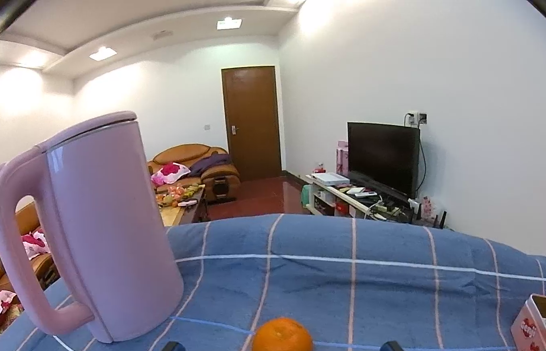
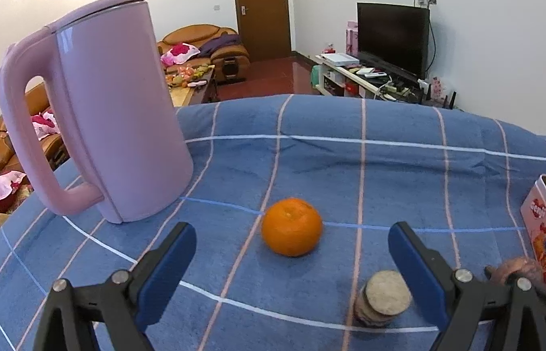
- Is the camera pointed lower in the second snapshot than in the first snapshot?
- Yes
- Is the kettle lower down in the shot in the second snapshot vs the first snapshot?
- No
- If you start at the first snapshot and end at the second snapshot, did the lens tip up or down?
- Down
